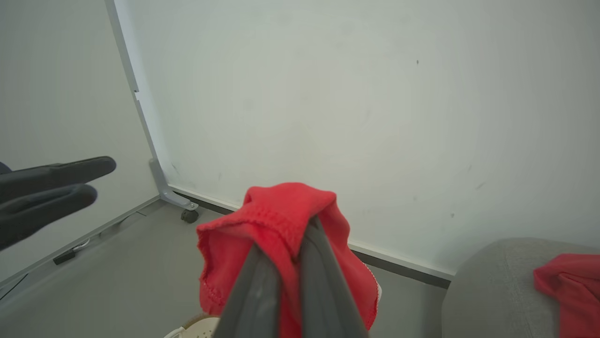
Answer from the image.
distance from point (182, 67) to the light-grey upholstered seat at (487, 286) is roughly 0.940 m
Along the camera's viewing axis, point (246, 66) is 0.612 m out.
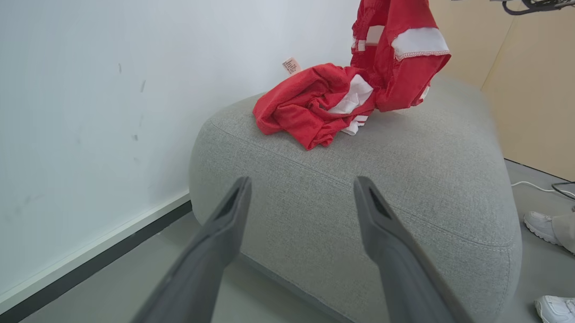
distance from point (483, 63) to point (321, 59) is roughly 0.858 m
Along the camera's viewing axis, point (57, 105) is 0.379 m out.
